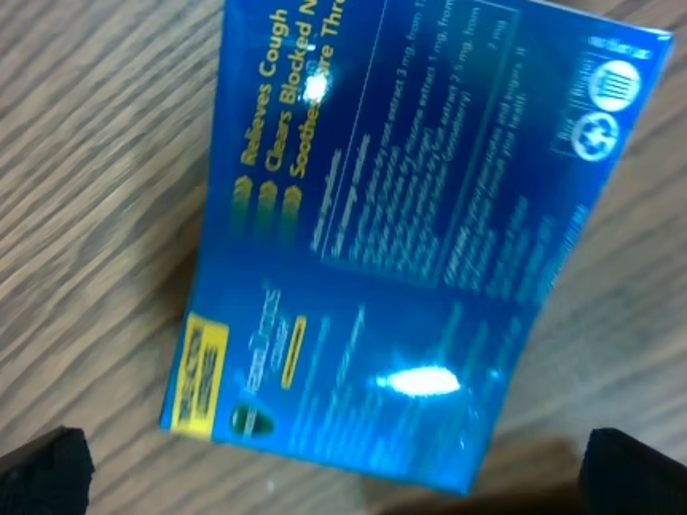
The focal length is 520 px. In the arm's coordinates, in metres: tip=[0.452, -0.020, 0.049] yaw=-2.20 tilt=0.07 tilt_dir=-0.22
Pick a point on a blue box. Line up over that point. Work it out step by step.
Blue box: at (431, 104)
Spot straight below the gripper: (331, 381)
Error right in the image ≈ 0.017 m
Error up in the image ≈ 0.061 m
Image right, in the arm's axes = (cos(yaw), sin(yaw)) = (cos(-2.20), sin(-2.20)) = (-0.589, -0.808)
Image up, in the arm's axes = (-sin(yaw), cos(yaw)) = (0.808, -0.589)
Move = error right × image right + error up × image up = 0.017 × (-0.589, -0.808) + 0.061 × (0.808, -0.589) = (0.039, -0.050) m
Goal = tip + move = (0.452, -0.020) + (0.039, -0.050) = (0.491, -0.070) m
Distance to move = √(0.039² + (-0.050)²) = 0.063 m
Already lined up (within 0.02 m)? 0.063 ≥ 0.02, so no
